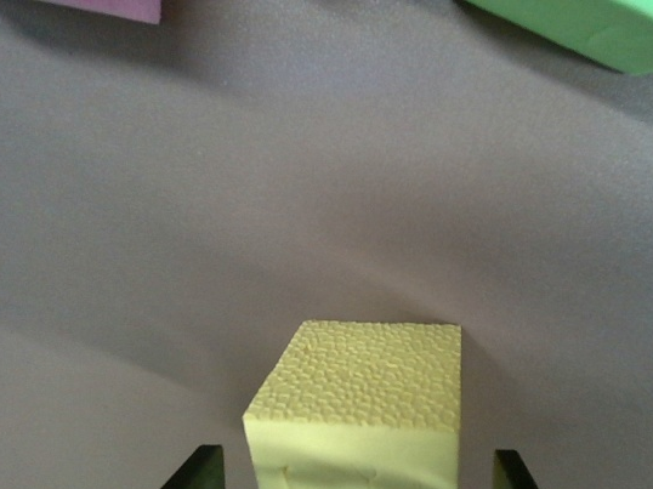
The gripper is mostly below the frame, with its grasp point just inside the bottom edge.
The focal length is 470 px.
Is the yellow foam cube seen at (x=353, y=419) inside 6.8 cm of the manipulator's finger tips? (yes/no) Yes.
